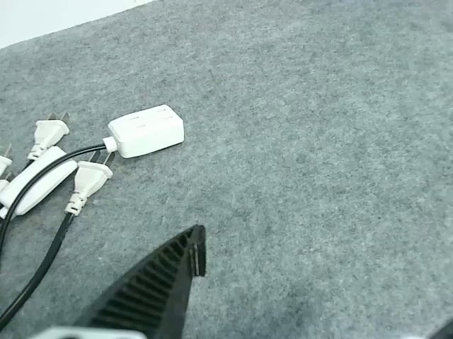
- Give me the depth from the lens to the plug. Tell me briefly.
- 8.8 in or so.
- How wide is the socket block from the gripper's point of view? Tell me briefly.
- That'd be about 1.2 in.
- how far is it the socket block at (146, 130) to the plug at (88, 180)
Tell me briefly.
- Straight line: 2.1 in.
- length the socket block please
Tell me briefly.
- around 2.2 in
